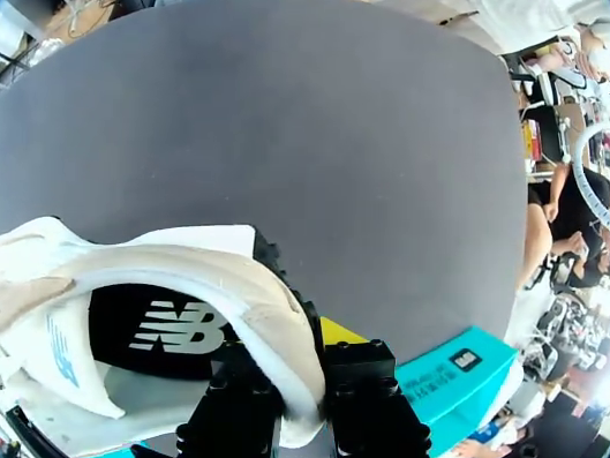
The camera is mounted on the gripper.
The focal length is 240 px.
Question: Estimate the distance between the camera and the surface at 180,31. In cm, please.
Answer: about 21cm

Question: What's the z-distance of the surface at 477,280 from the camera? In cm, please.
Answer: about 41cm

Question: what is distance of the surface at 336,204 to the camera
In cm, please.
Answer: about 30cm

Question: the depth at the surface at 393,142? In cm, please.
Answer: about 31cm

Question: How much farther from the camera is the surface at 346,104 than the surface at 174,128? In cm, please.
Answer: about 5cm

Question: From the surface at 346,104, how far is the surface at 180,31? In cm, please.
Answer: about 25cm

